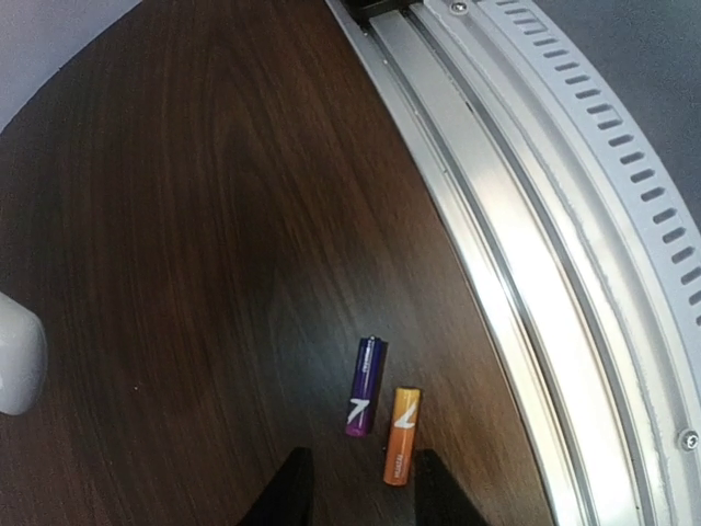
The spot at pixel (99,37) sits 0.308 m from the camera.
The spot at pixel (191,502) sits 0.164 m from the camera.
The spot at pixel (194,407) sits 0.175 m from the camera.
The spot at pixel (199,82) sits 0.230 m from the camera.
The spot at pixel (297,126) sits 0.199 m from the camera.
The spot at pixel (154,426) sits 0.178 m from the camera.
